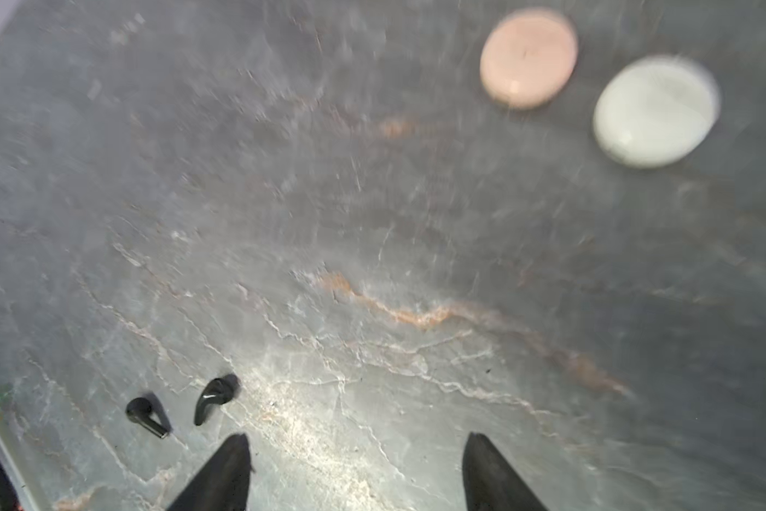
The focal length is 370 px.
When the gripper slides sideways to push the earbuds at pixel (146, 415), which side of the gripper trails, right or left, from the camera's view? right
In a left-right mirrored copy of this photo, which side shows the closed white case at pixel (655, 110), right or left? left
